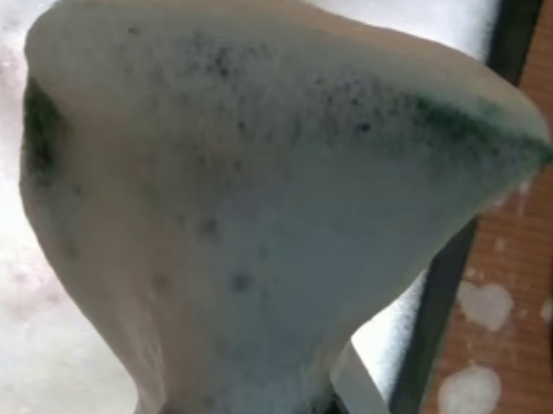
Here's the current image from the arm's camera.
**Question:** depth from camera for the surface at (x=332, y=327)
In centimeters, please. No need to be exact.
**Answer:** 7

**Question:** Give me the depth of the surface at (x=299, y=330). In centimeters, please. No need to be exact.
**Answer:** 7

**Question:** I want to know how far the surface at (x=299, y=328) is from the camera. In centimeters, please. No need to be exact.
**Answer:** 7

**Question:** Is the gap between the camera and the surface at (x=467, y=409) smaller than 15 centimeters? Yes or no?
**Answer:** no

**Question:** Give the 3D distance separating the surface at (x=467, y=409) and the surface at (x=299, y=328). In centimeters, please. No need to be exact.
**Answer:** 22

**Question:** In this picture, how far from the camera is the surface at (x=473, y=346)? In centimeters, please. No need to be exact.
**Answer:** 25

